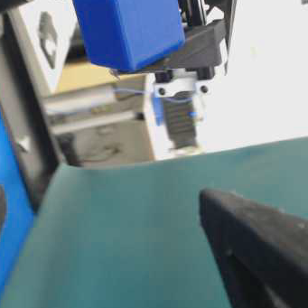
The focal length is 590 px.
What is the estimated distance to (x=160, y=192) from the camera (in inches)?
35.02

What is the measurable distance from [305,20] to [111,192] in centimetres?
232.3

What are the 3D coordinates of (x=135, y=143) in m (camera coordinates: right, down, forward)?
(-0.103, -0.059, 3.194)

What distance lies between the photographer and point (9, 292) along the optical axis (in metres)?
0.714

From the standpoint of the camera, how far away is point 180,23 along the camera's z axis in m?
0.309

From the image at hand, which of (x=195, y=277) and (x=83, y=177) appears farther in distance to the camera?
(x=83, y=177)

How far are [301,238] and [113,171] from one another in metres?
0.870

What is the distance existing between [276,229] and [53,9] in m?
1.261

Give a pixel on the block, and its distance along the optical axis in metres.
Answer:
(129, 19), 0.284 metres

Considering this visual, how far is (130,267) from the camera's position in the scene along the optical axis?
73.6 centimetres

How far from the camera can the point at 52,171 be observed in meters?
0.983

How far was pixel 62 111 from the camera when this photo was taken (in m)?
2.658

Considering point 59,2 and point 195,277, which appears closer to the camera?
point 195,277

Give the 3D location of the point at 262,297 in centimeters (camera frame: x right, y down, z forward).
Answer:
(2.4, 3.2, 13.0)

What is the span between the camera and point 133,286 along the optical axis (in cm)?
70.4

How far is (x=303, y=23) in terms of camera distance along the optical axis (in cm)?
297.5

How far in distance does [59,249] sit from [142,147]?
2416 millimetres

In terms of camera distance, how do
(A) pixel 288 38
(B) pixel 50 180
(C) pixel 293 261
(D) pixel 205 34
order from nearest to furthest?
(C) pixel 293 261 → (D) pixel 205 34 → (B) pixel 50 180 → (A) pixel 288 38
